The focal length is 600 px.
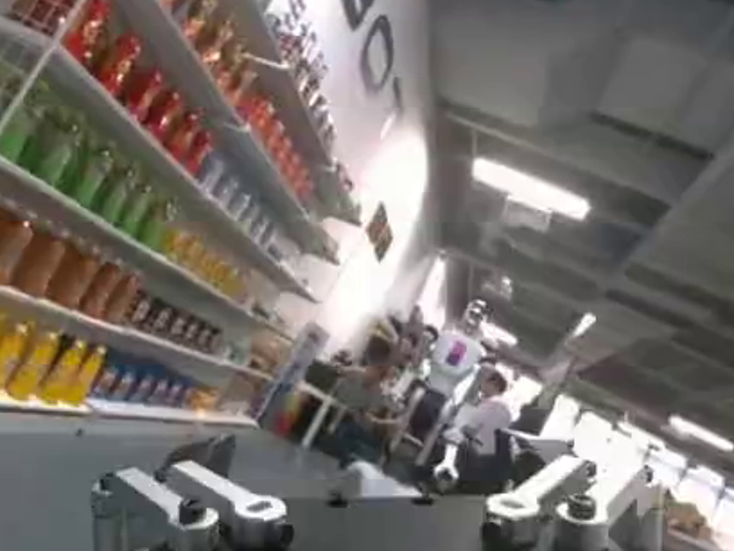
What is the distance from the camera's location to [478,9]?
4.26 meters

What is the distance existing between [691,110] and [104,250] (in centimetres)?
366.3

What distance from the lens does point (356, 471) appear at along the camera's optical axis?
12.743 ft

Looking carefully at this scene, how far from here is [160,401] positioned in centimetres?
293.8

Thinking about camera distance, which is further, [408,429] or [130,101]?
[408,429]

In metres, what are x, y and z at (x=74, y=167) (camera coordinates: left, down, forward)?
(0.800, -0.293, 1.600)

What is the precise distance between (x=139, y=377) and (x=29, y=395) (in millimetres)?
826

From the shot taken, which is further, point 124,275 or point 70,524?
point 124,275

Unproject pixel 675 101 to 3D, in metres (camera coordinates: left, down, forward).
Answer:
(-1.984, -1.115, 3.942)

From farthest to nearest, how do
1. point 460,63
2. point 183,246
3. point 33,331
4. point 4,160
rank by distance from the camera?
point 460,63 > point 183,246 > point 33,331 > point 4,160

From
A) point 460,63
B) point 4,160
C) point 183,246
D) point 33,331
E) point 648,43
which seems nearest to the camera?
point 4,160

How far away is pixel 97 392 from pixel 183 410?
0.98m

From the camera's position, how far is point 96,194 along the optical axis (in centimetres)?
173.9

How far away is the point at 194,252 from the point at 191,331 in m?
0.54

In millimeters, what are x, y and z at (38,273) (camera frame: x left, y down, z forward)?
(922, -5, 1625)

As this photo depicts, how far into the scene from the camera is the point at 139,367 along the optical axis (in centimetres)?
259.4

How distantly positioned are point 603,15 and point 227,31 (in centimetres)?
268.4

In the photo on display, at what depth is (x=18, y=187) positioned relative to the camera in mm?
1508

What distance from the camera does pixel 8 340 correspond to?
1.61 metres

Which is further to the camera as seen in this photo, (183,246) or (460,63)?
(460,63)

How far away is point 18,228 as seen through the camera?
1494mm

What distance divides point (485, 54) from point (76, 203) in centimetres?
374.2

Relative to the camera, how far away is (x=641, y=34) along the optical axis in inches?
144.60
